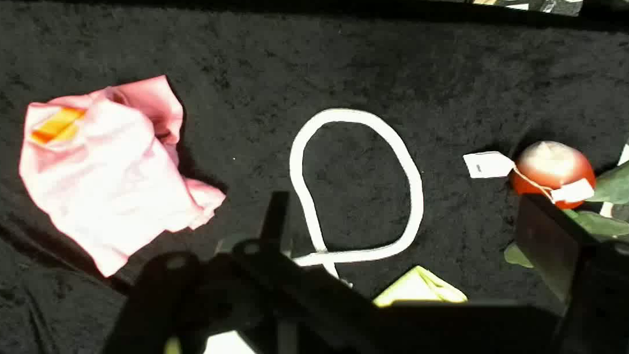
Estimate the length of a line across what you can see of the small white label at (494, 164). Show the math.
Real span ≈ 5.0 cm
Opposite edges: (467, 166), (513, 163)
Apparent span = √((513 − 467)² + (166 − 163)²) = 46 px
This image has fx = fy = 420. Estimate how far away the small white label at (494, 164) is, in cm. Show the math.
Distance from the camera = focal length × real span / apparent span = 420 × 5.0 / 46 = 45.7 cm
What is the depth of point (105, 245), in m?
0.532
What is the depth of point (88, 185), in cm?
44.7
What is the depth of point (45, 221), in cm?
52.1
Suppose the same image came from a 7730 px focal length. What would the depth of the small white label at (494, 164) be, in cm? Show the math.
Distance from the camera = focal length × real span / apparent span = 7730 × 5.0 / 46 = 840.2 cm
